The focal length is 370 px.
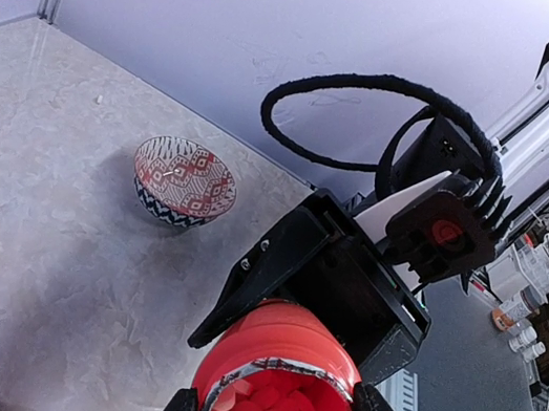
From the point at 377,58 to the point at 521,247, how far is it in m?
0.571

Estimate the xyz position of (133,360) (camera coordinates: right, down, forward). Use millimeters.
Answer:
(-117, 127, 273)

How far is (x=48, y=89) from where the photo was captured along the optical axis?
1.415 feet

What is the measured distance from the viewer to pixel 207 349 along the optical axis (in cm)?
31.7

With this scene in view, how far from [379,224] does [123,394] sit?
229 mm

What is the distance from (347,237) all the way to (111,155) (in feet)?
1.119

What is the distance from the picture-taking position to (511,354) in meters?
0.626

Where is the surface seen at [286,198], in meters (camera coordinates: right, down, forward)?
(0.017, -0.010, 0.554)

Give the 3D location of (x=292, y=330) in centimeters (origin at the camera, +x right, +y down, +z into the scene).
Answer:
(0.5, 3.5, 10.1)

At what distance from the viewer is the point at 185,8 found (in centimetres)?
56.8

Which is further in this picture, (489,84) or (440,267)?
(489,84)

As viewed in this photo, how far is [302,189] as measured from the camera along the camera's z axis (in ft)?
1.967

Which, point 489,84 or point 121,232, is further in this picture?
point 489,84

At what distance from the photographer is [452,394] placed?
0.446 metres

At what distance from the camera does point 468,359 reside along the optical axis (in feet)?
1.730

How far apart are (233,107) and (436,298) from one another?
0.496 meters

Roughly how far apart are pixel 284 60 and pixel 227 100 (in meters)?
0.129

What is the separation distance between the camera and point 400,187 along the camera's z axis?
0.223m

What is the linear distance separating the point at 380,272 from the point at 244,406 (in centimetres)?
11.1

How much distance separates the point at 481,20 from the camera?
1.583 feet

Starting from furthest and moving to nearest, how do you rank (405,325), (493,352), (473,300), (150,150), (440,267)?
1. (473,300)
2. (493,352)
3. (150,150)
4. (405,325)
5. (440,267)

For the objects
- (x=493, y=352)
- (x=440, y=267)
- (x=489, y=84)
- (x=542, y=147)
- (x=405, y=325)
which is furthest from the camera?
(x=493, y=352)
